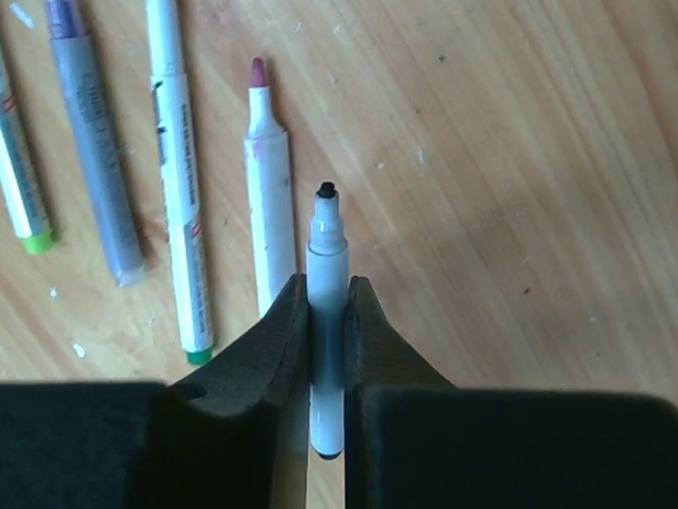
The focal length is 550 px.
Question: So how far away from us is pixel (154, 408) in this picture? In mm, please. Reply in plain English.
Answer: Pixel (154, 408) has a depth from the camera of 39 millimeters.

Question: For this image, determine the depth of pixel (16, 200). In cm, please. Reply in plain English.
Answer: From where the picture was taken, pixel (16, 200) is about 18.5 centimeters away.

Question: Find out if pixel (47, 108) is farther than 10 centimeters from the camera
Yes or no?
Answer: yes

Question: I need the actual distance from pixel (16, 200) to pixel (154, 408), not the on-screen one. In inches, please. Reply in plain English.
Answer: Taking depth into account, pixel (16, 200) and pixel (154, 408) are 6.9 inches apart.

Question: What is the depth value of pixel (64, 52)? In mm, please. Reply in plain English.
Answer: Seen from the camera, pixel (64, 52) lies at a depth of 154 millimeters.

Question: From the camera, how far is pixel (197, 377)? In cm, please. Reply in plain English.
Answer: The camera sees pixel (197, 377) at a depth of 8.4 centimeters.

